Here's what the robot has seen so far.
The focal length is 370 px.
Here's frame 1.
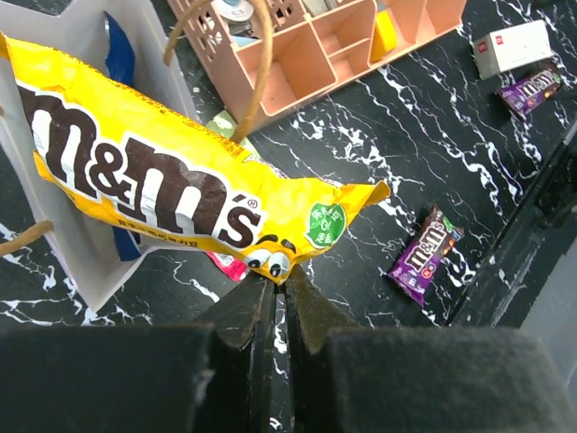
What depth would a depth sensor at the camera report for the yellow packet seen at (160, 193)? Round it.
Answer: 4 in
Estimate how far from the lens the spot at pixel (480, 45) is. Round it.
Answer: 21 in
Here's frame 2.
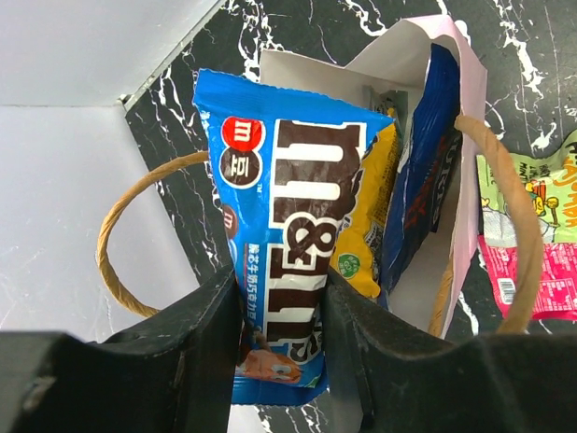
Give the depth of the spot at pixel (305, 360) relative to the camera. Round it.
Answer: 5 in
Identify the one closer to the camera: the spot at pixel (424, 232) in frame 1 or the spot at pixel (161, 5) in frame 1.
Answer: The spot at pixel (161, 5) in frame 1
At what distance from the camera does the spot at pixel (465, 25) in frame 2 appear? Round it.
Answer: 12 in
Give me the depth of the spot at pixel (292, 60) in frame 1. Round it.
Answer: 16 in
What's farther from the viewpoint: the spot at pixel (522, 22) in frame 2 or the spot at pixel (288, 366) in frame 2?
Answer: The spot at pixel (522, 22) in frame 2
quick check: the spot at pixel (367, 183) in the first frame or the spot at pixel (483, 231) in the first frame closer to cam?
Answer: The spot at pixel (367, 183) in the first frame
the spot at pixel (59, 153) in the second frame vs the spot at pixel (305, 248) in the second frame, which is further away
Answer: The spot at pixel (59, 153) in the second frame
